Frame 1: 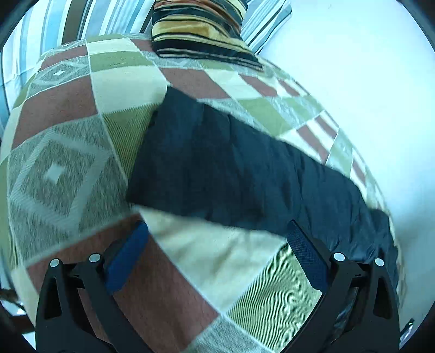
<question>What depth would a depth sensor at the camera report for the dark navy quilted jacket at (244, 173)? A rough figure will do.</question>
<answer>About 14 cm</answer>
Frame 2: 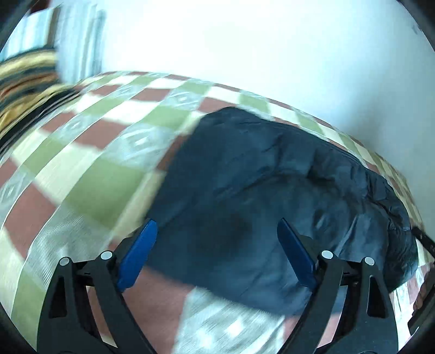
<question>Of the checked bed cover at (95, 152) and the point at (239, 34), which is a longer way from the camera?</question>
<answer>The point at (239, 34)</answer>
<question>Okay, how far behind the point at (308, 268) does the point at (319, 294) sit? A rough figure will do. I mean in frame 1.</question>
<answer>About 6 cm</answer>
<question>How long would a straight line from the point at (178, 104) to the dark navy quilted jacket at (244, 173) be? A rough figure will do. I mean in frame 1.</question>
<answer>About 9 cm</answer>
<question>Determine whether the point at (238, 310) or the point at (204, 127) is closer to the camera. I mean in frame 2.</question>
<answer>The point at (238, 310)</answer>
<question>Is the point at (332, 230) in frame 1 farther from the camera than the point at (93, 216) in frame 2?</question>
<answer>Yes</answer>
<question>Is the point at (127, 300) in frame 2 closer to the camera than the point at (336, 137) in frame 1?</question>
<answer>Yes</answer>
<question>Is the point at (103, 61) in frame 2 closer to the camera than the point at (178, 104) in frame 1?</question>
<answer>No</answer>
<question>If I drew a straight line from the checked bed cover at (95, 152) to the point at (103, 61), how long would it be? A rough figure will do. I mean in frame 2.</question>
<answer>About 79 cm</answer>
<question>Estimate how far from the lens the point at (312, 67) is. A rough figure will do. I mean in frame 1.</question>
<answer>About 60 cm</answer>
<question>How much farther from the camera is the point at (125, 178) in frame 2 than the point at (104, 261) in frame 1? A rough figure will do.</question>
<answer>14 cm</answer>
